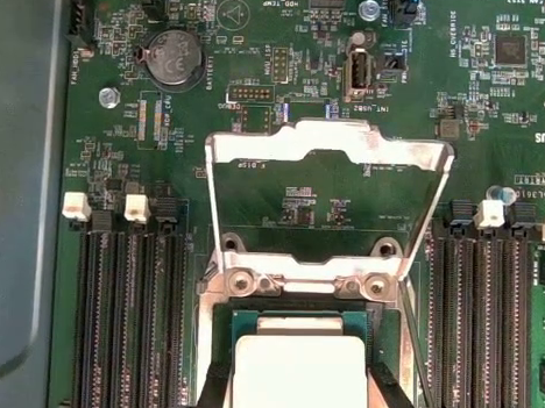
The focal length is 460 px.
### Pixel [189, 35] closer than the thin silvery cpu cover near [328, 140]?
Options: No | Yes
No

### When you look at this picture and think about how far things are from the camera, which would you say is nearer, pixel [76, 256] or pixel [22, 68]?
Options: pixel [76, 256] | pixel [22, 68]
pixel [22, 68]

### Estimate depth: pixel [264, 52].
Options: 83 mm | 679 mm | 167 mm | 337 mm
167 mm

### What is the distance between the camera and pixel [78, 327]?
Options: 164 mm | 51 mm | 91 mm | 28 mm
164 mm

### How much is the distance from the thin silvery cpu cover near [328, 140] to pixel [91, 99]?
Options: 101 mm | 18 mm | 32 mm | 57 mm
101 mm

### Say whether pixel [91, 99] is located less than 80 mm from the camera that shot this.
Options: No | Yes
No

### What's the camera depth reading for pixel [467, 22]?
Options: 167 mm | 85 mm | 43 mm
167 mm

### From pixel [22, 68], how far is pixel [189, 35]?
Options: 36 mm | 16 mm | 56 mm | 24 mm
56 mm

